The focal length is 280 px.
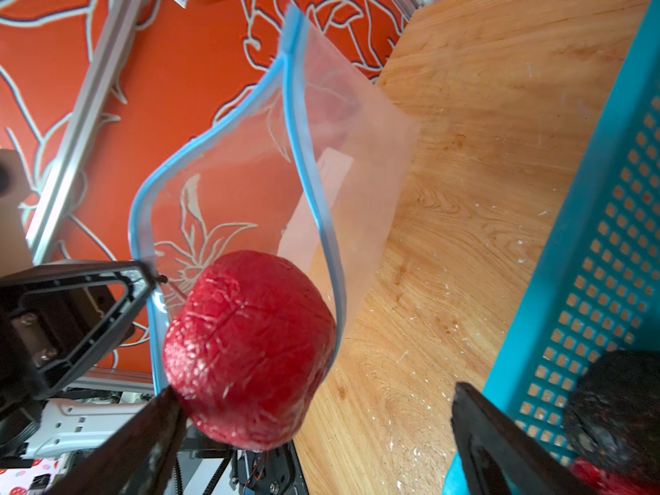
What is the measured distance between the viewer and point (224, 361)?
0.252 ft

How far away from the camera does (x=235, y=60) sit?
51.8 cm

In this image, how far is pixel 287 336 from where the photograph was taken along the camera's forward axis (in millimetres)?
82

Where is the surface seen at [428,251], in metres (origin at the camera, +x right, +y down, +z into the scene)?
(0.124, 0.004, 0.357)

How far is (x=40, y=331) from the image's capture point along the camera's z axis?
15.1cm

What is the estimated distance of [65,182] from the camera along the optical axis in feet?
1.524

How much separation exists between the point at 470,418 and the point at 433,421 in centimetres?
23.7

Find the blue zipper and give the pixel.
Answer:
(309, 183)

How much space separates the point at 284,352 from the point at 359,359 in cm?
32.6

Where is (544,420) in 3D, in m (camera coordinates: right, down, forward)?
(0.127, 0.096, 0.174)

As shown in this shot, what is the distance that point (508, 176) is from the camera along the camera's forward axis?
31.1 cm

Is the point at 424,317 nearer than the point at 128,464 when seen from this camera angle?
No

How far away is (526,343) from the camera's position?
0.160 meters

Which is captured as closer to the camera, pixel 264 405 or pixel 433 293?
pixel 264 405

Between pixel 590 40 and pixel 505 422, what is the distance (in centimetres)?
39.4

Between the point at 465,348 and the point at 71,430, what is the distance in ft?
1.674

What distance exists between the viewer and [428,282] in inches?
13.46

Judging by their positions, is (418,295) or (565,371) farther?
(418,295)
